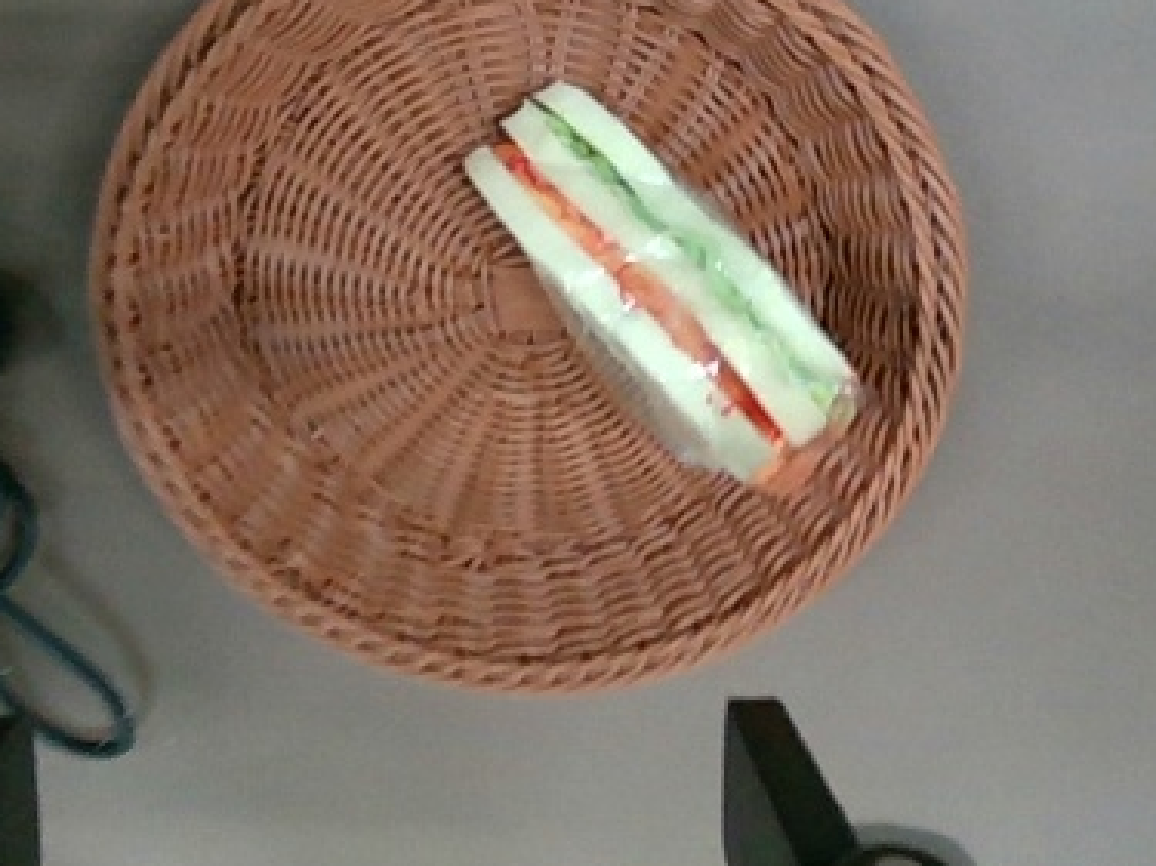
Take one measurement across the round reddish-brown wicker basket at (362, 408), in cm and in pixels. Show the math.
Physical span ≈ 29.0 cm
Edges: (94, 285), (963, 285)
Apparent span = 963 - 94 = 869 px
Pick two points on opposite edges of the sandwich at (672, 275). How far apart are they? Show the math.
Physical span ≈ 5.3 cm
Edges: (596, 341), (730, 226)
Apparent span = √((730 - 596)² + (341 - 226)²) = 177 px
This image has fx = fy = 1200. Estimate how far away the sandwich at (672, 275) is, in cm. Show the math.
Distance from the camera = focal length × physical span / apparent span = 1200 × 5.3 / 177 = 35.9 cm
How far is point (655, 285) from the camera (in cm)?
35.9
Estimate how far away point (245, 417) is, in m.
0.45
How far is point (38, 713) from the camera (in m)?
0.52
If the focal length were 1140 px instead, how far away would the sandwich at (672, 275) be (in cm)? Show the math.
Distance from the camera = focal length × physical span / apparent span = 1140 × 5.3 / 177 = 34.1 cm
